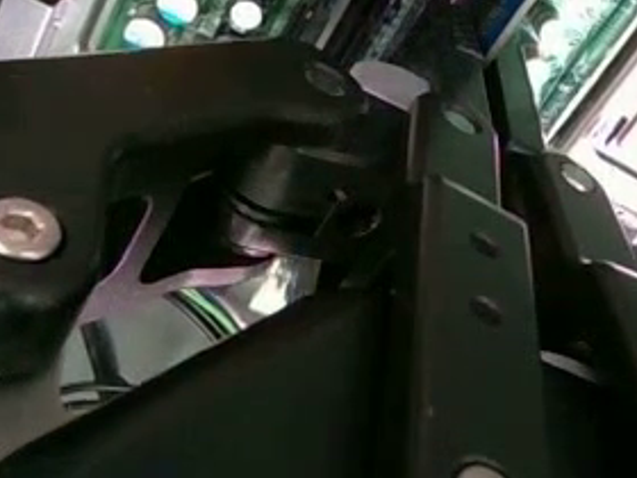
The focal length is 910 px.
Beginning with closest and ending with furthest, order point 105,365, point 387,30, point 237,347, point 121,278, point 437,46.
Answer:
point 237,347 < point 121,278 < point 437,46 < point 387,30 < point 105,365

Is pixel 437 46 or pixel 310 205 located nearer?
pixel 310 205

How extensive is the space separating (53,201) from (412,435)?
0.037 m

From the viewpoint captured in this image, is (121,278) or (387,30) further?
(387,30)

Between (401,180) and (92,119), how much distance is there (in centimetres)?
3.9

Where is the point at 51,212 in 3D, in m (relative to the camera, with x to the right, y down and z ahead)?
(-0.023, -0.002, 0.080)

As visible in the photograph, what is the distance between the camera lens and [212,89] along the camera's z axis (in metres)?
0.106

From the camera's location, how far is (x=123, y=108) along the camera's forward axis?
96 mm

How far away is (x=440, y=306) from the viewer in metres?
0.085

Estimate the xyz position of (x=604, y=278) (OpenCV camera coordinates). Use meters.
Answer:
(0.033, 0.005, 0.103)

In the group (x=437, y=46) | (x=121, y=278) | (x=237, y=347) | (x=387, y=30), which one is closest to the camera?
(x=237, y=347)

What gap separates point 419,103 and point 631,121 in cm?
7.3

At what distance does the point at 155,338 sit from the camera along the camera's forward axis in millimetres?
245

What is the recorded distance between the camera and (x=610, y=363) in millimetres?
94

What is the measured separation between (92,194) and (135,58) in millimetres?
26

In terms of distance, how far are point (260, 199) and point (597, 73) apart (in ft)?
0.306

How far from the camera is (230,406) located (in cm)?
7.6

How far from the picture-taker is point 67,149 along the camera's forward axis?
0.286 ft

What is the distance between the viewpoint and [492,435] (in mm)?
73

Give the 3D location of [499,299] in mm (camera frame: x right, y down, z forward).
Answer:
(18, 6, 89)

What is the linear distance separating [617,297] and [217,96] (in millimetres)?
51

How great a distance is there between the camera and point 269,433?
0.075 m
